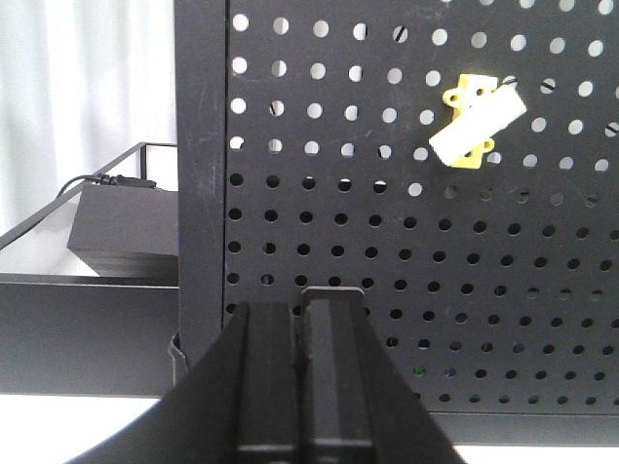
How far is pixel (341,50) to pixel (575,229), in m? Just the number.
0.134

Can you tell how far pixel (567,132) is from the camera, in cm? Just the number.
20.7

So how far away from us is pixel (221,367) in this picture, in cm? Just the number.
8.3

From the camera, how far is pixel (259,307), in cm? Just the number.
10.4

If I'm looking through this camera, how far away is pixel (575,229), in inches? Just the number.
8.8

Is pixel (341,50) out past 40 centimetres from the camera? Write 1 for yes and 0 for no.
0

